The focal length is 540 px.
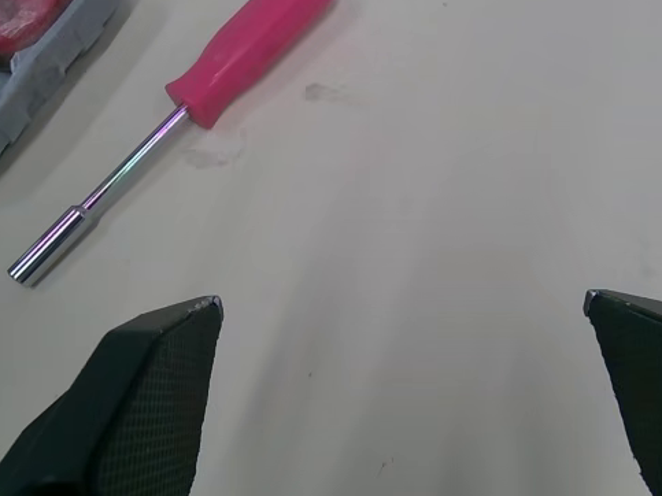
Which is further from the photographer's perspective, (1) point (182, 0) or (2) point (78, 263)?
(1) point (182, 0)

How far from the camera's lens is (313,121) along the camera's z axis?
0.718 feet

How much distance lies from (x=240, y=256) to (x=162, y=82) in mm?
97

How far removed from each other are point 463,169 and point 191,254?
4.12 inches

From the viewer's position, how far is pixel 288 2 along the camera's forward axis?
0.739 ft

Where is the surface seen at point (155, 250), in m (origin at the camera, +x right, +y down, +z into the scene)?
(-0.065, 0.001, 0.201)

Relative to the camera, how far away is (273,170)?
0.211 meters

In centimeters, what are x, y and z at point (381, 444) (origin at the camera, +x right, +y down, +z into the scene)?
(1.5, 5.8, 15.8)

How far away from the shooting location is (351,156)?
0.208 meters

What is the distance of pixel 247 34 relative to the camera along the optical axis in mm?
221

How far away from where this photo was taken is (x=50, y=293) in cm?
19.9

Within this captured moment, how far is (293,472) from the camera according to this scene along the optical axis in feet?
0.521

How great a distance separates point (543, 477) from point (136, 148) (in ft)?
0.624

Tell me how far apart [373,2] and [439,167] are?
9.5cm

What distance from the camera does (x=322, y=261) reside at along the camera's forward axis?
18.9cm

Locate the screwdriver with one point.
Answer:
(206,82)

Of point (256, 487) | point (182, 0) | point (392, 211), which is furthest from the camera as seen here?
point (182, 0)

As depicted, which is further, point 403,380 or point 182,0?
point 182,0
